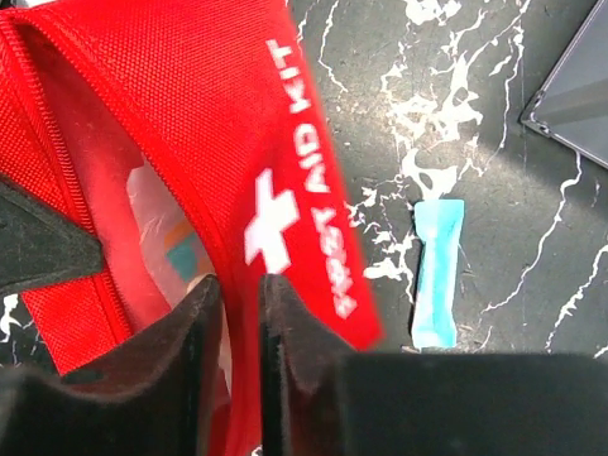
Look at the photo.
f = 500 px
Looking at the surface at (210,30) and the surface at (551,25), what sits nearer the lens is the surface at (210,30).
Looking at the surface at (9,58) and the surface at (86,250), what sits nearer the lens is the surface at (9,58).
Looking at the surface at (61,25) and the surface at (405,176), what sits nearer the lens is the surface at (61,25).
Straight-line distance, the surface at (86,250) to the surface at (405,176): 16 cm.
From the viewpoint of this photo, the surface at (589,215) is 25 cm away.
